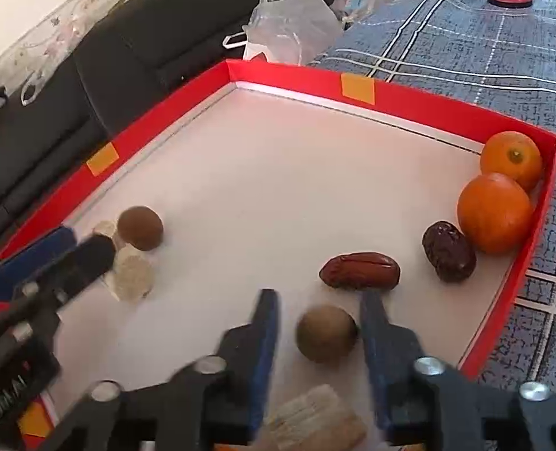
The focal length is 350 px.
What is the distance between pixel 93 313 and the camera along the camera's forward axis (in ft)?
0.573

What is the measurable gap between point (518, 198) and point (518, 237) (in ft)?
0.049

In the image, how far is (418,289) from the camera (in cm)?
13.2

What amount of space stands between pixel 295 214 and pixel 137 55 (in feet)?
2.933

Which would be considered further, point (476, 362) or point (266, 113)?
point (266, 113)

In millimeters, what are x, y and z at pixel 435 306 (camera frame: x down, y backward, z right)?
(32, -125, 60)

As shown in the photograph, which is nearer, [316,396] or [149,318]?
[316,396]

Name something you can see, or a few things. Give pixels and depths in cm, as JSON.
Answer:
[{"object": "dark date", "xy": [448, 251], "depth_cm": 12.3}, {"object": "longer red date", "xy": [360, 271], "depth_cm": 13.1}, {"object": "round brown fruit", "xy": [327, 334], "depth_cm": 11.1}, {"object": "red tray", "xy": [488, 332], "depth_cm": 9.6}]

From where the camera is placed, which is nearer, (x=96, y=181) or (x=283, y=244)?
(x=283, y=244)

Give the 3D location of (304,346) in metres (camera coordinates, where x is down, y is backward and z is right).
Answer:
(0.042, -0.117, 0.009)

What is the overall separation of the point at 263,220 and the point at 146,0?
98.0 centimetres

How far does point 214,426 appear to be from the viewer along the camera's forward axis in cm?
6.4

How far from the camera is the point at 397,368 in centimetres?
7.6

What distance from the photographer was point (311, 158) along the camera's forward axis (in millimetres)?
200

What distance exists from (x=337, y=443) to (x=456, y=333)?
60mm

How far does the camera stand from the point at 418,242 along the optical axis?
0.475 ft

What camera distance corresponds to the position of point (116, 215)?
22.4 centimetres

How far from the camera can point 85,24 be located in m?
0.768
